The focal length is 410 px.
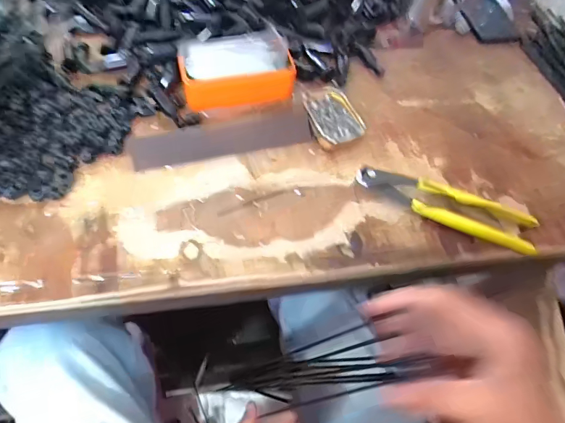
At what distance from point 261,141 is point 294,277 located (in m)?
0.20

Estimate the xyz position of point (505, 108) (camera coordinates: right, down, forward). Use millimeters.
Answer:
(326, -151, 604)

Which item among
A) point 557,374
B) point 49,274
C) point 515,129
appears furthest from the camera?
point 515,129

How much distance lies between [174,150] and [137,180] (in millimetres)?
69

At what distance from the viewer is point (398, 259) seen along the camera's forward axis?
1.472 feet

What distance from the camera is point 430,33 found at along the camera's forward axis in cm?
69.7

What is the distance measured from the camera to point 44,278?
1.318ft

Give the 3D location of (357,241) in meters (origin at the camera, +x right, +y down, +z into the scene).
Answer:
(0.082, 0.032, 0.457)

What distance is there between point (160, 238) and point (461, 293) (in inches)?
11.99

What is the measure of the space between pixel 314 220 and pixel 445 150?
213mm

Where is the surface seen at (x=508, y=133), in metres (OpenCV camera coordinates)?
(0.306, -0.107, 0.564)

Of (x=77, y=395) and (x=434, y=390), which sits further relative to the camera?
(x=77, y=395)

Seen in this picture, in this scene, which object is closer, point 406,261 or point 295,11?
point 406,261

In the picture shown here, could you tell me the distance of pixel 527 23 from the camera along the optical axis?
72.1cm

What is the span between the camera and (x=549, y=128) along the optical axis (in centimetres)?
60.7

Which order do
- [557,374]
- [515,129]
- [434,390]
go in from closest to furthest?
1. [434,390]
2. [557,374]
3. [515,129]

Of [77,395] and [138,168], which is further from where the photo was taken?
[138,168]

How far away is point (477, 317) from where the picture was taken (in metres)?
0.25

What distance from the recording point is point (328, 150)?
1.697 feet

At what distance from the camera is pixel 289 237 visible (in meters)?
0.46

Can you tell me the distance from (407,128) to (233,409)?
871 millimetres

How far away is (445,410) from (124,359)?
38.1cm

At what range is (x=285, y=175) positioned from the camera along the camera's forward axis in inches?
19.73
